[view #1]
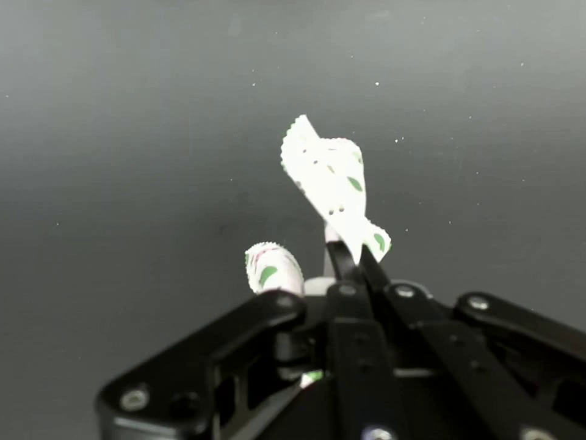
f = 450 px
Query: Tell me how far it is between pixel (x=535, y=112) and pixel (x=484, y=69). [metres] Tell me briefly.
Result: 0.070 m
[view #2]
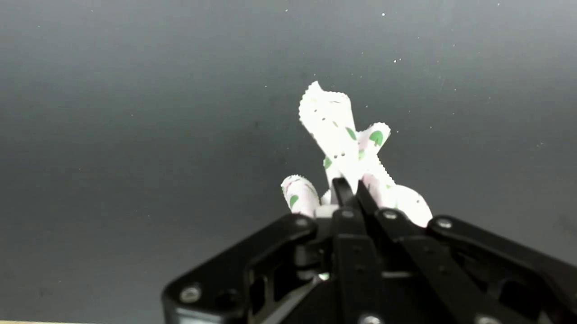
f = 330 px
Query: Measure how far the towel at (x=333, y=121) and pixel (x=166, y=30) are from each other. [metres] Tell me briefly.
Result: Around 0.325 m.
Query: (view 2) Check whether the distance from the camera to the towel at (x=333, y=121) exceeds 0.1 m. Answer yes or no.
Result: Yes.
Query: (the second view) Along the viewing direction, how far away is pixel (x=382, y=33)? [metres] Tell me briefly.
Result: The camera is 0.420 m from pixel (x=382, y=33).
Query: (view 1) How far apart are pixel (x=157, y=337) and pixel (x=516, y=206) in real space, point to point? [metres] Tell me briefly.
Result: That's roughly 0.403 m.
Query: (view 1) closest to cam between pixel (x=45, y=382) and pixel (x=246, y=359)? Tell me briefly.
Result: Closer: pixel (x=246, y=359)
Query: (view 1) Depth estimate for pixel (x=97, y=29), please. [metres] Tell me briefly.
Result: Somewhere near 0.414 m.
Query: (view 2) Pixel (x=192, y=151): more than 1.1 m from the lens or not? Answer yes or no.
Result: No.
